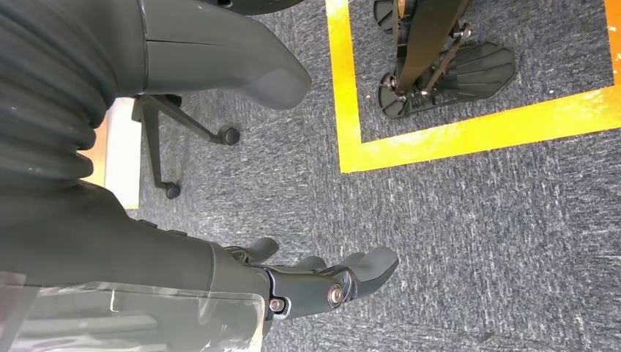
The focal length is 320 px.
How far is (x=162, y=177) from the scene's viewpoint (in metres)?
1.368

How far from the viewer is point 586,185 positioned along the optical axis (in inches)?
19.14

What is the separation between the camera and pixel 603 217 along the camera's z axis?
0.473 metres

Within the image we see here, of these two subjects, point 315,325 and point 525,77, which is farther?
point 315,325

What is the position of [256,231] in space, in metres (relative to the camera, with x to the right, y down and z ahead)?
(-0.162, 0.157, 0.969)

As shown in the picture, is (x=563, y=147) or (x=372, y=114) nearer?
(x=563, y=147)

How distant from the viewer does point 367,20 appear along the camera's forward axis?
75.3 cm

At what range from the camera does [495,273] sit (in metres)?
0.557

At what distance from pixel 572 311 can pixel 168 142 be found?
1.394m

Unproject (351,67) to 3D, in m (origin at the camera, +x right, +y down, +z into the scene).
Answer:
(0.105, -0.277, 0.778)

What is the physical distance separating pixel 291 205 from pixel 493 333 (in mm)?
537

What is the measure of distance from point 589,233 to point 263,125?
794mm

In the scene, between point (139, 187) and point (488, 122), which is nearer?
point (488, 122)

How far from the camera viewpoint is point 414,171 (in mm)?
661

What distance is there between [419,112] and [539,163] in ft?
0.776

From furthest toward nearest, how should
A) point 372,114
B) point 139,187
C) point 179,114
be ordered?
1. point 139,187
2. point 179,114
3. point 372,114

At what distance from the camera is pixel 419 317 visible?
63.5 centimetres

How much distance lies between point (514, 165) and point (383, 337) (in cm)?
43.9

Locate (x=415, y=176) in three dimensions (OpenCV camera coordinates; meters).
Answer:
(0.222, -0.008, 0.660)

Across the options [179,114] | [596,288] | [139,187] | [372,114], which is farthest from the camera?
[139,187]

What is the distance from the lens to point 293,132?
2.927 feet

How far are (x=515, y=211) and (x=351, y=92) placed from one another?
1.434 feet

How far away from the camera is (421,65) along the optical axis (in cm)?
47.1
